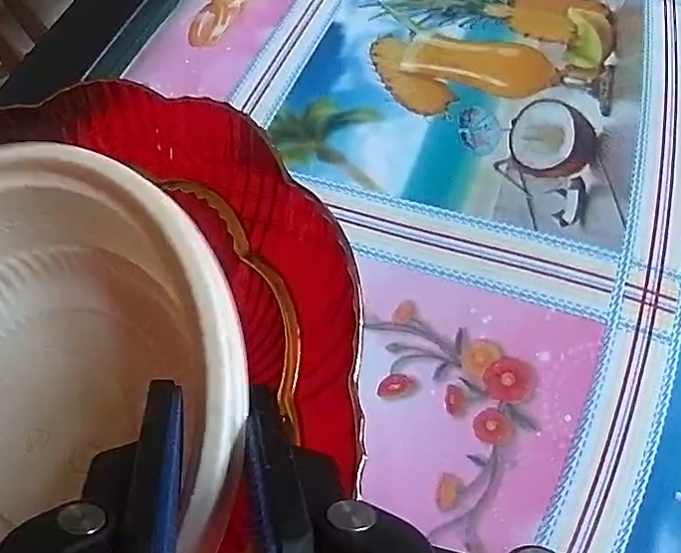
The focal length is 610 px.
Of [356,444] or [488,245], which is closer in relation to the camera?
[356,444]

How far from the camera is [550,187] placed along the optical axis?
0.18 metres

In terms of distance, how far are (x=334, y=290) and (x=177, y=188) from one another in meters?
0.05

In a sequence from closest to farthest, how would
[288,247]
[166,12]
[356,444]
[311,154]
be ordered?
[356,444] < [288,247] < [311,154] < [166,12]

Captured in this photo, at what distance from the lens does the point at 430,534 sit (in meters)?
0.14

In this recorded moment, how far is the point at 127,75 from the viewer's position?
247 mm

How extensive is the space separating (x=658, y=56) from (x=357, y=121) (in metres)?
0.12

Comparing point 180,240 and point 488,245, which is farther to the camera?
point 488,245

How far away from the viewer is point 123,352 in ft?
0.49

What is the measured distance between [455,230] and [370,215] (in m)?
0.03

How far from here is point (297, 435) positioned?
0.11 meters

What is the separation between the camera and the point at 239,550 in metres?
0.10

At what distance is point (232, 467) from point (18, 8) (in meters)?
1.49

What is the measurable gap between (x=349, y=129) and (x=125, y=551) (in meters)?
0.16

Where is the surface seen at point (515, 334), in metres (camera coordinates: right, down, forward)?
(0.047, 0.016, 0.159)

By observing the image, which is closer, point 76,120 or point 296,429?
point 296,429

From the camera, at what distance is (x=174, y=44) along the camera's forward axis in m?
0.25

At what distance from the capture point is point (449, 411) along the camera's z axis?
15.3 centimetres

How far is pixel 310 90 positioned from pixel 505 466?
146 mm

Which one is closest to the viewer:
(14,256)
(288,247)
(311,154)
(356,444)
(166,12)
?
(356,444)

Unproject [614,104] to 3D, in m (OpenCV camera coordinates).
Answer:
(0.095, -0.055, 0.187)

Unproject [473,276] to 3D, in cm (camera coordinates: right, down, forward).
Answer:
(3.8, 0.0, 17.0)

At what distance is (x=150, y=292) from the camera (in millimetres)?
143
